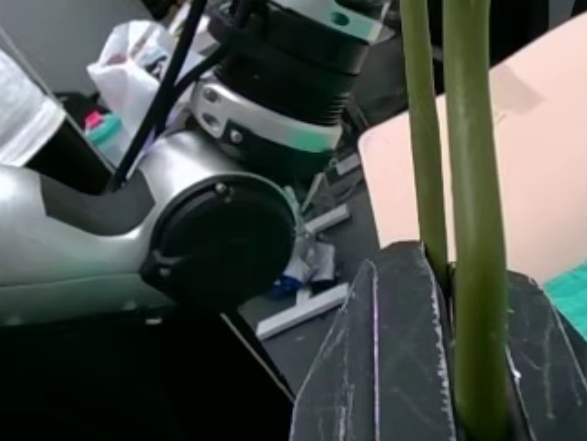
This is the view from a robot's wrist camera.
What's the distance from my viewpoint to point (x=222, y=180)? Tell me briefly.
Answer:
The depth of point (x=222, y=180) is 296 millimetres.
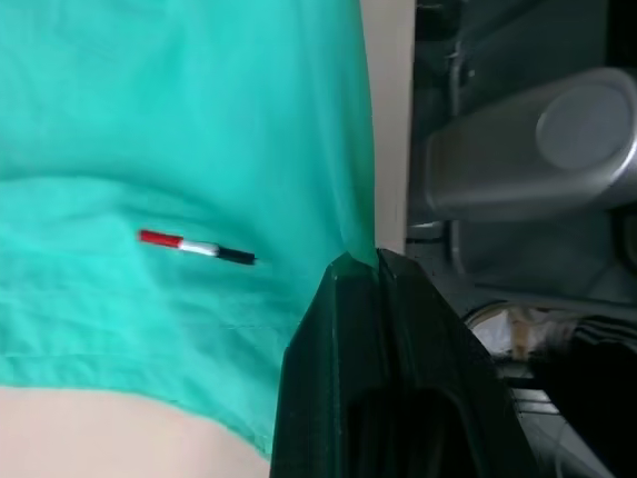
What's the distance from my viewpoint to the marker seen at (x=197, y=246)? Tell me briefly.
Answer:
The depth of the marker seen at (x=197, y=246) is 143 millimetres.
